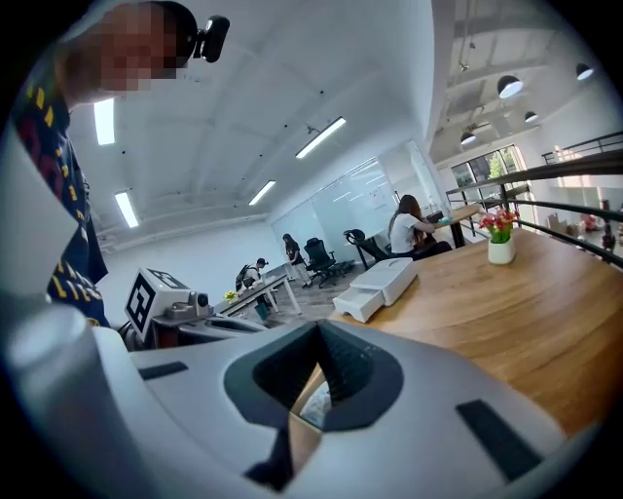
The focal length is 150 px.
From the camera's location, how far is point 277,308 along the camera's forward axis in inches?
121.70

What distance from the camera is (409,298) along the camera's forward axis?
47.2 centimetres

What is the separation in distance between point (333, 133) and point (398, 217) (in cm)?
301.9

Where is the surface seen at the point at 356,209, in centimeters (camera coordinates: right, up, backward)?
(102.4, 96.4, -356.5)

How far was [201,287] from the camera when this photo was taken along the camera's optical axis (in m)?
3.291

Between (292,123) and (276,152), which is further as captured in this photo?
(276,152)

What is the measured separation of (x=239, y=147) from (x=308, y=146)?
1.641m

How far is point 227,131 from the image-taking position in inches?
86.79

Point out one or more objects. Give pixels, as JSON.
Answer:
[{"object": "packet", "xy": [316, 403]}]

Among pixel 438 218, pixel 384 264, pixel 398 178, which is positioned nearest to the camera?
pixel 384 264

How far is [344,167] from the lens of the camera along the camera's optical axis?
3.438 meters

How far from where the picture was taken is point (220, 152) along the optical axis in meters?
2.636

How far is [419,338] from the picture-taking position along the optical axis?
29.3 cm

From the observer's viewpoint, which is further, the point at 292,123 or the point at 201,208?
the point at 201,208

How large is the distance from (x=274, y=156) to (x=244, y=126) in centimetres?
109.8

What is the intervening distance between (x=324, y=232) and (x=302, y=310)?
230.9cm

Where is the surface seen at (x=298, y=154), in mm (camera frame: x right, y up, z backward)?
(-357, 1876, -2675)

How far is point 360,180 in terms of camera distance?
3.368m
